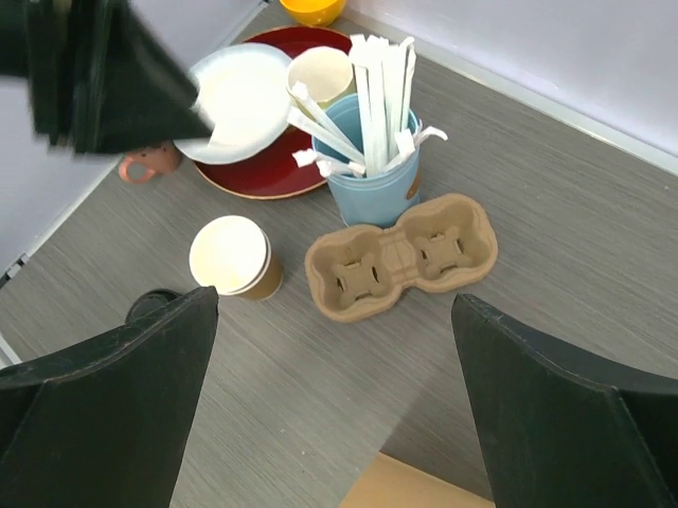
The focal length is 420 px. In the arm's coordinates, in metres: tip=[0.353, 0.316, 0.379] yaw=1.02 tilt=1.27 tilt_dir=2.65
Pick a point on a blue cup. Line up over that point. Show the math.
Blue cup: pixel (377, 200)
Spot straight below the gripper: (393, 385)
Error right in the picture ≈ -0.003 m
Error up in the picture ≈ 0.178 m
Picture right, in the arm's axes = (cos(yaw), sin(yaw)) = (cos(1.02), sin(1.02)) = (0.523, 0.852)
Picture up, in the arm's axes = (-sin(yaw), cos(yaw)) = (-0.852, 0.523)
Move = error right × picture right + error up × picture up = -0.003 × (0.523, 0.852) + 0.178 × (-0.852, 0.523) = (-0.153, 0.091) m
Goal = tip + move = (0.353, 0.316) + (-0.153, 0.091) = (0.200, 0.407) m
Length of the move = √((-0.153)² + 0.091²) = 0.178 m
Lined up to begin with (within 0.02 m)? 0.178 ≥ 0.02, so no
